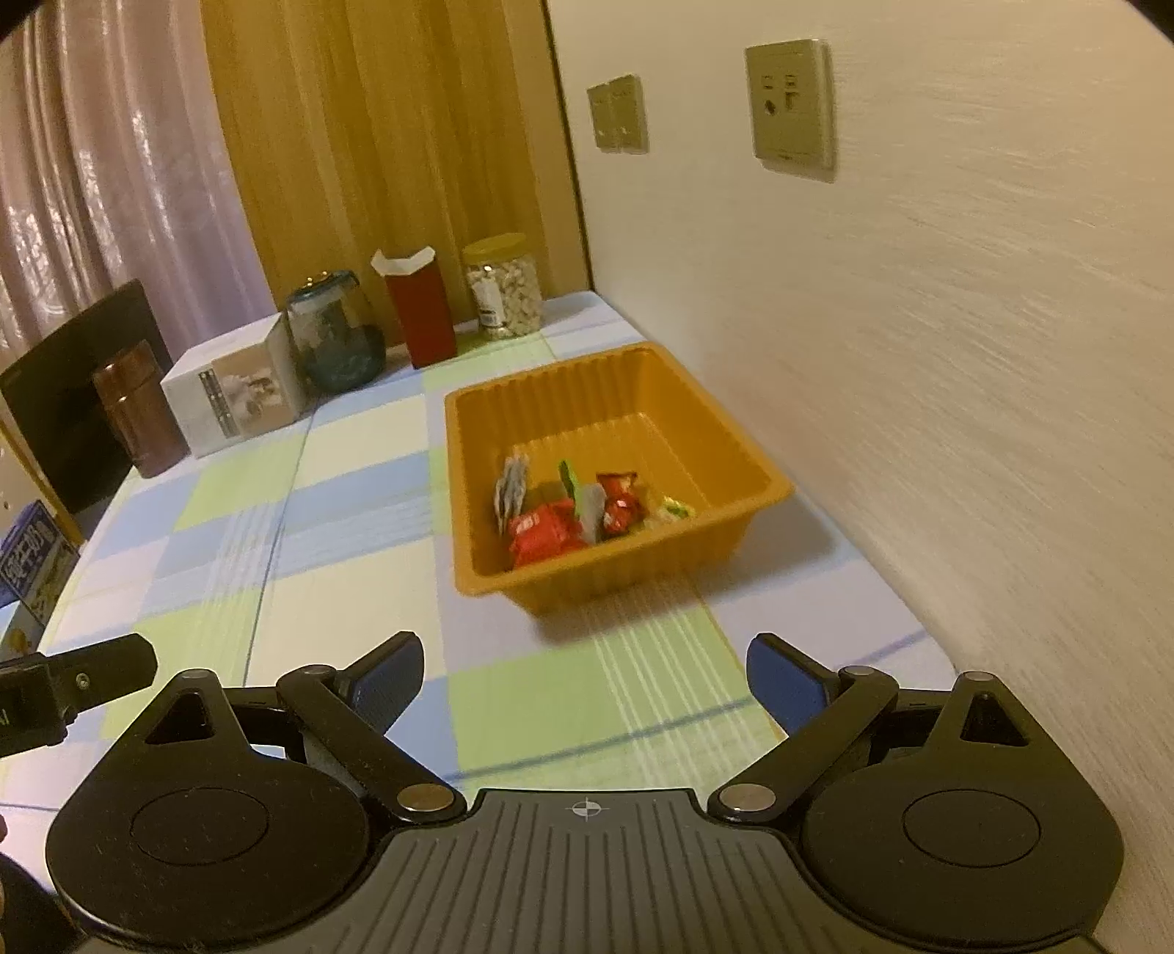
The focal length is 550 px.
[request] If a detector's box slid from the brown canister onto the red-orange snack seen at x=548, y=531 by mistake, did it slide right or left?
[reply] right
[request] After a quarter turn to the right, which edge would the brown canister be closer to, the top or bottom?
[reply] top
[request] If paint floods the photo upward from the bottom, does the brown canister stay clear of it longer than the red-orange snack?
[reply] yes
